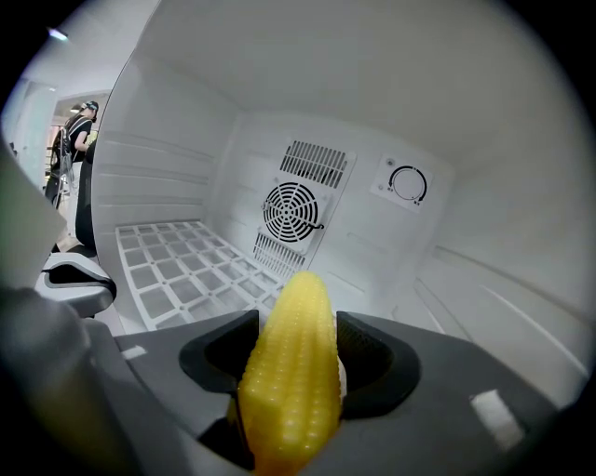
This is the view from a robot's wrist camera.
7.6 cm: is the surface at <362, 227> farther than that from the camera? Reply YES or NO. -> YES
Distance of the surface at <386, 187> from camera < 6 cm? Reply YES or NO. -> NO
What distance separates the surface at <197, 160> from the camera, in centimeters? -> The camera sees the surface at <197, 160> at a depth of 19.5 cm.
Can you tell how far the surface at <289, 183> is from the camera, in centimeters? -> The surface at <289, 183> sits 19.6 cm from the camera.
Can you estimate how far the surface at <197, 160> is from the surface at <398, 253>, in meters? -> From the surface at <398, 253> to the surface at <197, 160> it is 0.338 m.
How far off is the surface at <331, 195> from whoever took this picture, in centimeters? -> From the viewpoint of this photo, the surface at <331, 195> is 17.9 cm away.
